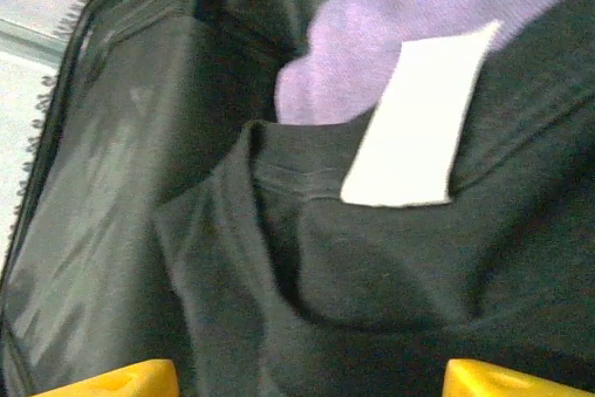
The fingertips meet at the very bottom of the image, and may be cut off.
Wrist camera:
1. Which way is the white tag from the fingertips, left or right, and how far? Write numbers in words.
Right by one inch
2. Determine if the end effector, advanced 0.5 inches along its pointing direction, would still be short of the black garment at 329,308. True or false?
True
